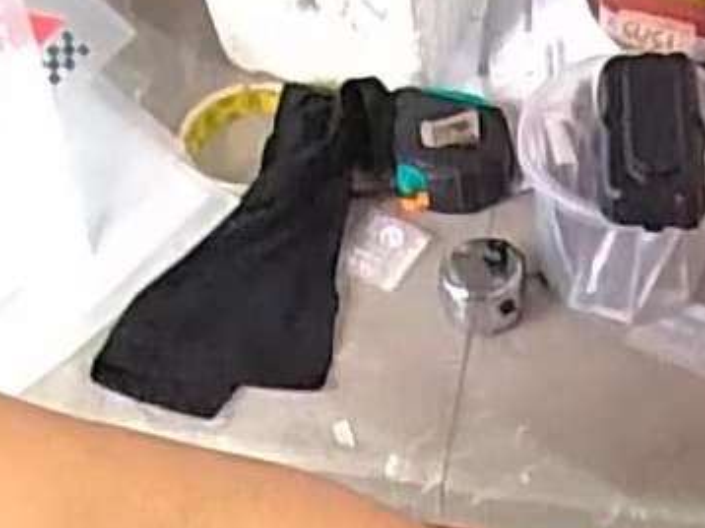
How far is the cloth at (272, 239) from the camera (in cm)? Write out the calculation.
Opposite edges: (390, 93), (164, 409)
Physical size ≈ 21.9 cm
Apparent size = sqrt((390 - 164)^2 + (409 - 93)^2) = 388 px
Focal length ≈ 1310 px
Distance = focal length * physical size / apparent size = 1310 * 21.9 / 388 = 73.9 cm
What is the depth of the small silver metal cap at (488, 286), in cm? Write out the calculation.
Opposite edges: (483, 236), (483, 335)
Physical size ≈ 5.3 cm
Apparent size = 335 - 236 = 99 px
Distance = focal length * physical size / apparent size = 1310 * 5.3 / 99 = 70.1 cm
